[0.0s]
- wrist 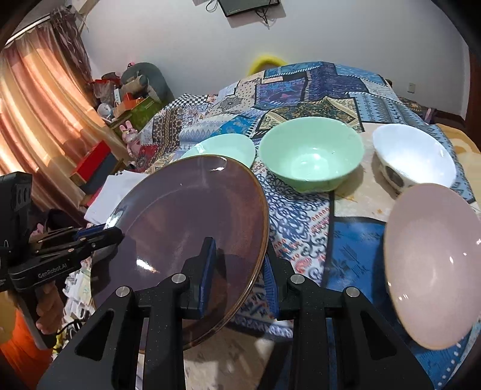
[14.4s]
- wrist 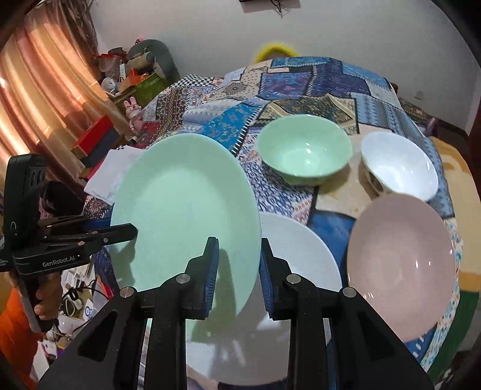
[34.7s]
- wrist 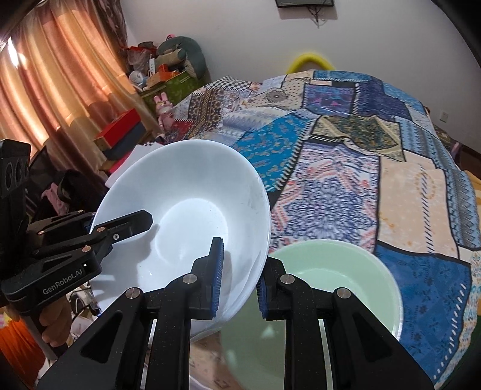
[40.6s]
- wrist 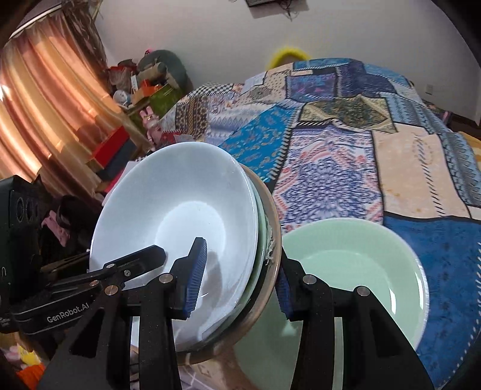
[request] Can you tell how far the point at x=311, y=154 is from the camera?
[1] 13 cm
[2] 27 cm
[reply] [2]
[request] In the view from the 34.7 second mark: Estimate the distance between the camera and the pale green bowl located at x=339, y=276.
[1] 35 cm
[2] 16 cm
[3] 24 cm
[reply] [2]
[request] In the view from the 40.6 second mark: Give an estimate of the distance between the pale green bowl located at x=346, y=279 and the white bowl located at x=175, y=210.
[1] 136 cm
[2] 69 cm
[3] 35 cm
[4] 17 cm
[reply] [4]
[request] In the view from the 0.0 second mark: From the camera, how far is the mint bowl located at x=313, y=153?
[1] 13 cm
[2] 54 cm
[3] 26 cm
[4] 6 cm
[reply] [3]
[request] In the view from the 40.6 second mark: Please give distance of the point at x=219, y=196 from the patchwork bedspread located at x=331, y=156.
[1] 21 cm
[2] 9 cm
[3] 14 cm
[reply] [1]
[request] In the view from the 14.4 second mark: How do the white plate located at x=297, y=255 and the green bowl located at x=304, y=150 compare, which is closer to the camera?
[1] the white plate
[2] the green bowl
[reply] [1]
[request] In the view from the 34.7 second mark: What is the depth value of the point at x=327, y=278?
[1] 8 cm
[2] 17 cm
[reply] [2]
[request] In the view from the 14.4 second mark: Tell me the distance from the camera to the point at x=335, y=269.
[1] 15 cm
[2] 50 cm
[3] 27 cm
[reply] [1]
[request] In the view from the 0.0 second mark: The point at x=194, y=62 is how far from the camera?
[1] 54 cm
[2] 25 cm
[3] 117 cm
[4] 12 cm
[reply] [3]
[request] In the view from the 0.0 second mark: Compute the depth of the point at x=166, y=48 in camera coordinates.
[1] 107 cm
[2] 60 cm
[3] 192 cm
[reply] [1]
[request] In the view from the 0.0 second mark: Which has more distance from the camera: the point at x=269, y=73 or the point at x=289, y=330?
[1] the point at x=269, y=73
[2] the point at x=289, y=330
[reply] [1]
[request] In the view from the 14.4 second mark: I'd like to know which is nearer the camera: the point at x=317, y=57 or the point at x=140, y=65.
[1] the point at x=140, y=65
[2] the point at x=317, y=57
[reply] [2]
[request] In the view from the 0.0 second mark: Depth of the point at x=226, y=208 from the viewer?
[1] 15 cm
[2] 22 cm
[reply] [1]
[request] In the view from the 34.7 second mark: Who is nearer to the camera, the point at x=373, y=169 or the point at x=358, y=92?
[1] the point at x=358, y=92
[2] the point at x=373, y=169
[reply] [2]
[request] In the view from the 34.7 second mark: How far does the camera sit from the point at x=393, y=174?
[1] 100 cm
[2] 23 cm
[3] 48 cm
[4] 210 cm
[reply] [2]
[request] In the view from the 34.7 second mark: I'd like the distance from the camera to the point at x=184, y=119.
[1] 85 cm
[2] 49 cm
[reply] [1]
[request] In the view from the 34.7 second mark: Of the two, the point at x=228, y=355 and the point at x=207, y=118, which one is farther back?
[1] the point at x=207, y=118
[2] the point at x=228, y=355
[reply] [1]
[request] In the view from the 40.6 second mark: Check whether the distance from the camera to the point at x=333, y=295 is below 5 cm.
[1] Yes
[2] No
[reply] [2]
